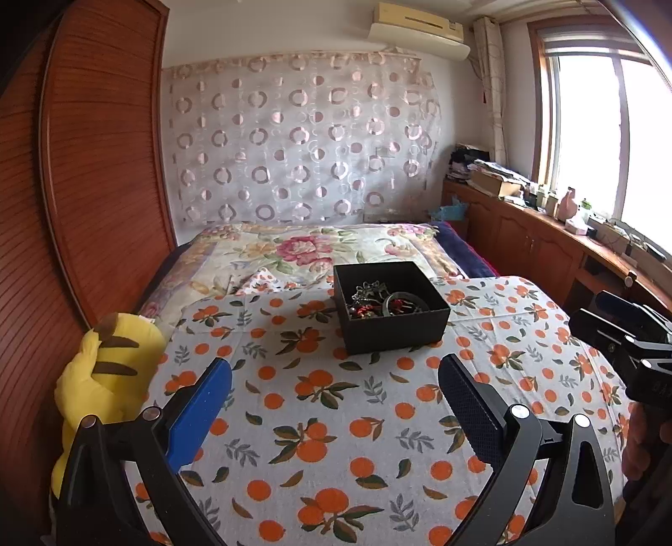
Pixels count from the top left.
Q: Please tell me whether the floral bedspread at <310, 247> or the orange-print cloth at <327, 420> is farther from the camera.
A: the floral bedspread
Q: How far is the wooden cabinet at <546, 240> from me, looking through this camera in cm?
A: 110.6 cm
Q: So how far away from us is the spot at <147, 237> in this picture in cm?
A: 90.6 cm
Q: Quick one: depth of the spot at <217, 119> in cm?
A: 159.0 cm
Q: Calculate the distance from the floral bedspread at <310, 247> to the wooden cabinet at <546, 240>. Report lengths in cm.
A: 134.1 cm
Q: Looking at this photo, what's the depth of the spot at <448, 491> in cm?
A: 15.7 cm
Q: Depth estimate for the spot at <236, 453>, please. Report lengths in cm.
A: 19.3 cm
